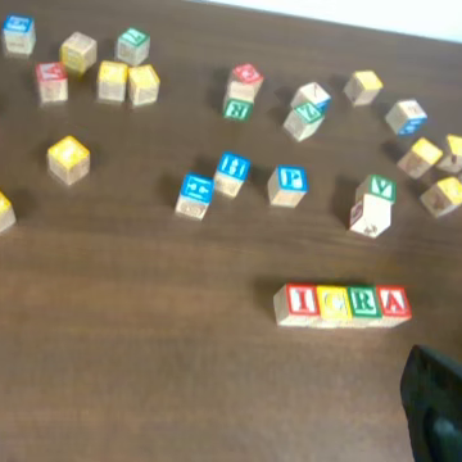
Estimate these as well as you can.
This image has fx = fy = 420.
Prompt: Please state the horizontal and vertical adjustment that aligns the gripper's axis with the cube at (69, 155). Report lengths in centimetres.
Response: Aligning the claw with the cube at (69, 155) in the gripper's frame takes 10.0 cm left and 4.2 cm down.

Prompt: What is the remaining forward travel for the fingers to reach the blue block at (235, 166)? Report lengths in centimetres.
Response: Still 35.4 cm.

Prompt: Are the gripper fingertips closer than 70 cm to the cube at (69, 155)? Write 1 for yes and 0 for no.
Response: 1

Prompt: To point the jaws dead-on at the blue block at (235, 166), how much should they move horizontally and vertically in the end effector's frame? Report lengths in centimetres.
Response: The in-plane displacement from the gripper axis to the blue block at (235, 166) amounts to 6.8 cm right and 5.9 cm down.

